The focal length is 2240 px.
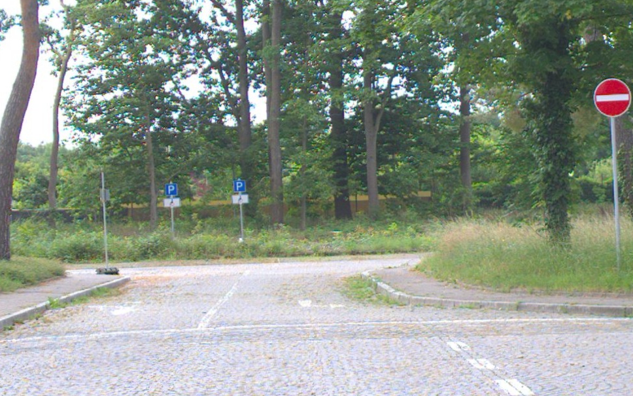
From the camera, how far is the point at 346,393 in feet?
59.3

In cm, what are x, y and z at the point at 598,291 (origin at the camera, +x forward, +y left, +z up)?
(3510, -442, -146)

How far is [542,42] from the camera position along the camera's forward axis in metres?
40.1

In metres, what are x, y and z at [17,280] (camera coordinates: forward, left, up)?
(45.58, 6.08, -1.66)

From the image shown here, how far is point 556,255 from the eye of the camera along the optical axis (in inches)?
1496

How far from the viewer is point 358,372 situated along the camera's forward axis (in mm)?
20385

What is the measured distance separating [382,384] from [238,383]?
4.59ft

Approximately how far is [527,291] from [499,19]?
15.1ft

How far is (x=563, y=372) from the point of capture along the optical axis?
19621mm

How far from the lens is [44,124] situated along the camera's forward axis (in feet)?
184

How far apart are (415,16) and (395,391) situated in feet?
77.2

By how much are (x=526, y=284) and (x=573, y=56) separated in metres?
4.50

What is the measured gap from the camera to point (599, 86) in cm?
4050

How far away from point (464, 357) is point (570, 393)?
488 cm

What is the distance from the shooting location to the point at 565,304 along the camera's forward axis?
3337cm

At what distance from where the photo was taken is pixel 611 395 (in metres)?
17.4

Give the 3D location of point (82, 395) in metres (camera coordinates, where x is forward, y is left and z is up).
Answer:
(18.56, 1.95, -1.63)
